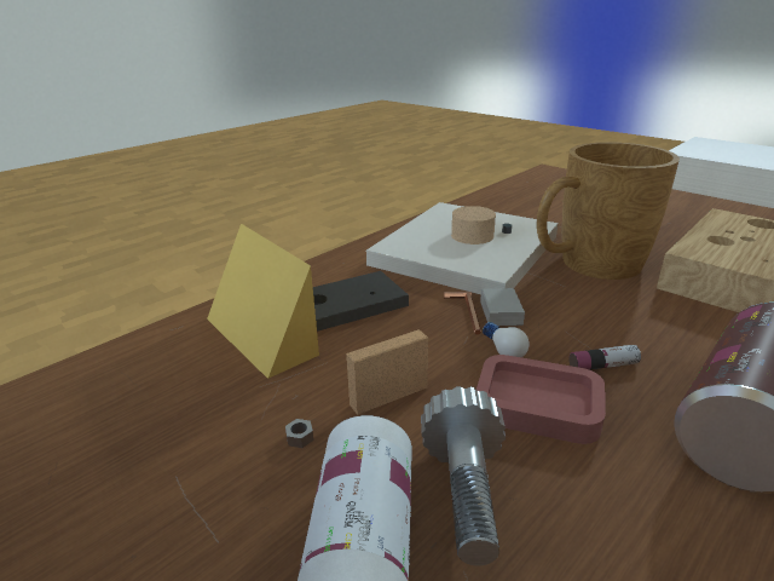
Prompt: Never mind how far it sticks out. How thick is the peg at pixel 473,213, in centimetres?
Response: 4.6

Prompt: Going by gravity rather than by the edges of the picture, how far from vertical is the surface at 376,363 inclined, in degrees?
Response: 0

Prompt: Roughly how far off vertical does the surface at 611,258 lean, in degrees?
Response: 9

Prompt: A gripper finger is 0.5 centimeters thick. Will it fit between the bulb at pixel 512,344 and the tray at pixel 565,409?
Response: Yes.

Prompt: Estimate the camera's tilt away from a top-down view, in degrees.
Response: 61

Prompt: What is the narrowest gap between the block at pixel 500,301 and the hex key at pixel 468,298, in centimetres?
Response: 0.7

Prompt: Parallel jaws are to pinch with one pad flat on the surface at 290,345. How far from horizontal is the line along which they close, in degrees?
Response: 0

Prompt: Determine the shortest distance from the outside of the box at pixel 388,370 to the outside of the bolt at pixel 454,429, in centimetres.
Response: 4.6

